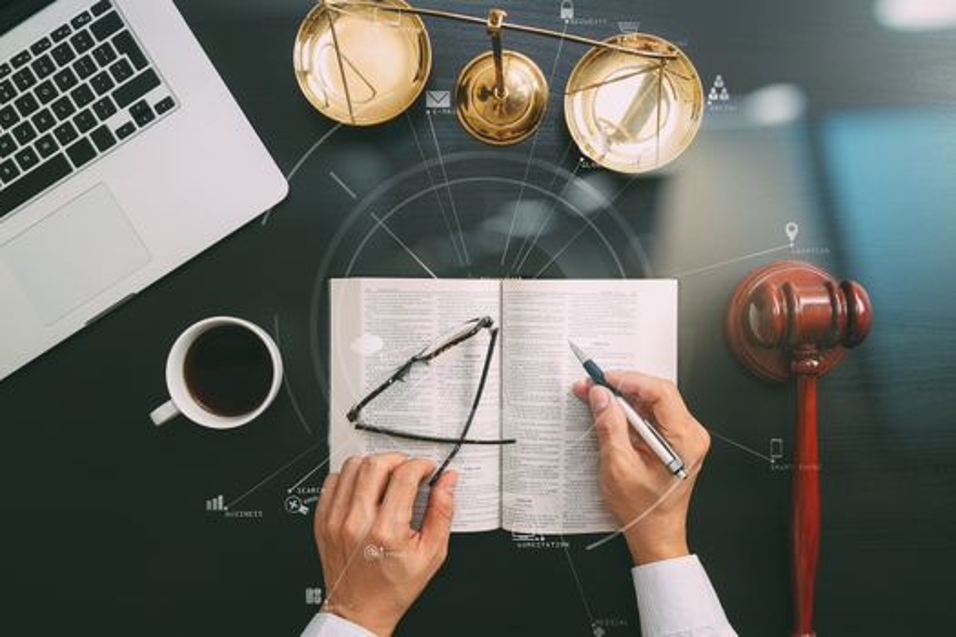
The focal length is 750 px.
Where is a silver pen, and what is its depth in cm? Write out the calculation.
Location: (634, 417)
Edges: (569, 341), (685, 477)
Apparent size = sqrt((685 - 569)^2 + (477 - 341)^2) = 179 px
True size: about 13.4 cm
Distance from the camera = focal length * true size / apparent size = 750 * 13.4 / 179 = 56.1 cm
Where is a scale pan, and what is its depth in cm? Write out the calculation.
Location: (634, 104)
Edges: (570, 130), (700, 79)
Apparent size = sqrt((700 - 570)^2 + (130 - 79)^2) = 140 px
True size: about 10.7 cm
Distance from the camera = focal length * true size / apparent size = 750 * 10.7 / 140 = 57.3 cm
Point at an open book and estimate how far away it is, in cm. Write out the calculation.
Location: (512, 384)
Edges: (334, 374), (672, 377)
Apparent size = sqrt((672 - 334)^2 + (377 - 374)^2) = 338 px
True size: about 26.7 cm
Distance from the camera = focal length * true size / apparent size = 750 * 26.7 / 338 = 59.2 cm
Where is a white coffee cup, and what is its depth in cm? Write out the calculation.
Location: (183, 390)
Edges: (150, 417), (272, 339)
Apparent size = sqrt((272 - 150)^2 + (417 - 339)^2) = 145 px
True size: about 10.7 cm
Distance from the camera = focal length * true size / apparent size = 750 * 10.7 / 145 = 55.3 cm
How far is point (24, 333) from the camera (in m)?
0.59
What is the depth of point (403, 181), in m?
0.60
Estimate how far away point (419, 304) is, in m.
0.60
